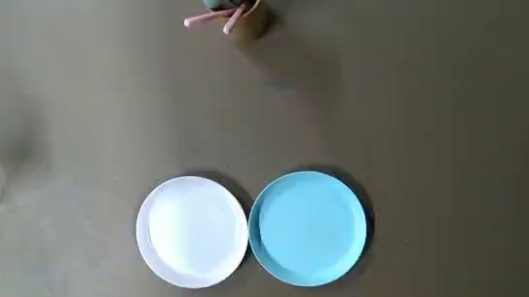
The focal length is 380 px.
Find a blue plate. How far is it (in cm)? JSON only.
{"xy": [308, 224], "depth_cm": 60.0}
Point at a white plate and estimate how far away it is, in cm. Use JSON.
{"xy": [191, 223], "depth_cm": 62.0}
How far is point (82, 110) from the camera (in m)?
0.628
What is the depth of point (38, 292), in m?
0.666
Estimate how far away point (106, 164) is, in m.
0.632
